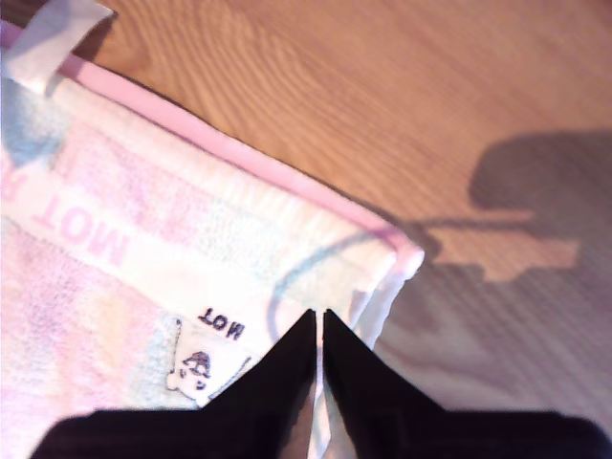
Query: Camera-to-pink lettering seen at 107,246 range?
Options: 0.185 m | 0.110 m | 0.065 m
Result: 0.185 m
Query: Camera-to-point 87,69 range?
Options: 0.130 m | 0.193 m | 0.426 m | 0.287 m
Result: 0.193 m
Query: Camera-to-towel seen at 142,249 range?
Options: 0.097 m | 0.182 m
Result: 0.182 m
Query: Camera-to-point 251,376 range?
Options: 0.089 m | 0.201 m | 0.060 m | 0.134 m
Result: 0.089 m
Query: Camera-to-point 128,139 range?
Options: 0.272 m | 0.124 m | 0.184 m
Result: 0.184 m
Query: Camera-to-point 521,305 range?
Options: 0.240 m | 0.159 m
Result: 0.159 m
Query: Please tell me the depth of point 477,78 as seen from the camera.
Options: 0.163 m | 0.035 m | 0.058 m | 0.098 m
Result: 0.163 m
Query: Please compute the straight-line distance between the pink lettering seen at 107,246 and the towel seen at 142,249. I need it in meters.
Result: 0.016 m
